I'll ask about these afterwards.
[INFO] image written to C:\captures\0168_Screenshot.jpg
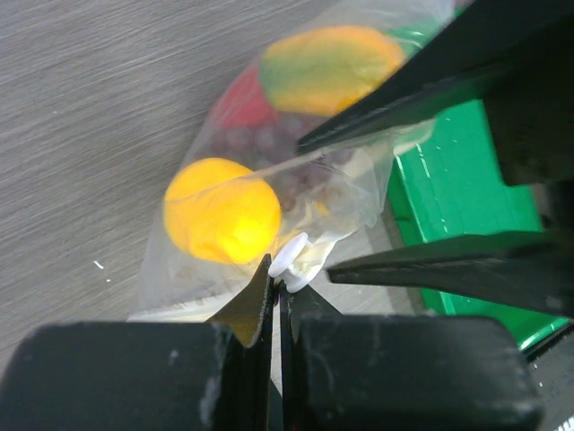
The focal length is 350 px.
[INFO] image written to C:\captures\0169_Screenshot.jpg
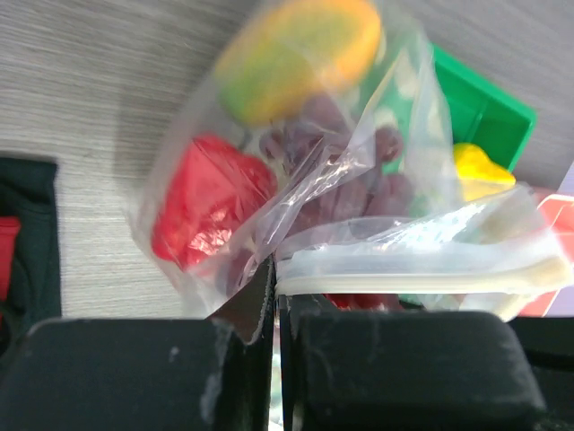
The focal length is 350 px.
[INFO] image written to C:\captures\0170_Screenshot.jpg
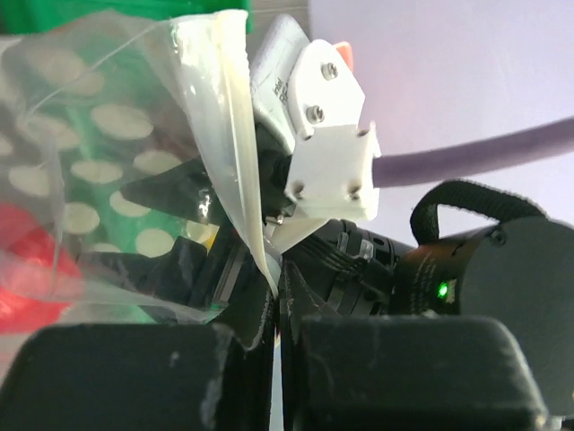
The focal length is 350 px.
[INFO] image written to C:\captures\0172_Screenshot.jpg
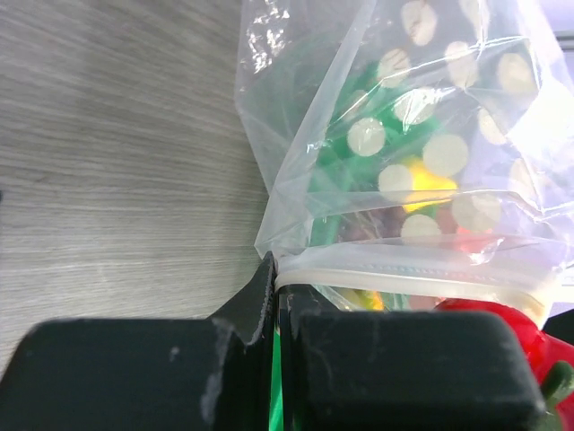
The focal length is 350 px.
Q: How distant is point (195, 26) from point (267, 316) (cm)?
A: 21.2 centimeters
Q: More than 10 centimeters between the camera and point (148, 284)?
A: yes
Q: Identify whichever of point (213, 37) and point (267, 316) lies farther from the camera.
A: point (213, 37)
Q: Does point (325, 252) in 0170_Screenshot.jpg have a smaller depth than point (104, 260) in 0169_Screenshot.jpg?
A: yes
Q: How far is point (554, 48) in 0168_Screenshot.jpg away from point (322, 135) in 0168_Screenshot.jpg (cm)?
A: 7.0 centimeters
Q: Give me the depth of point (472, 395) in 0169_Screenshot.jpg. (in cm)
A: 3.0 centimeters
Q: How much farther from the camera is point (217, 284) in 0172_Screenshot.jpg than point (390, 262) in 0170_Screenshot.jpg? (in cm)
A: 12.7 centimeters
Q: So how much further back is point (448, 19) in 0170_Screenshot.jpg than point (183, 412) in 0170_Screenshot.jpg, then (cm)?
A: 57.7 centimeters
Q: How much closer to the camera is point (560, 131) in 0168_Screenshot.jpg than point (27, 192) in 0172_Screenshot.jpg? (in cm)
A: 7.6 centimeters
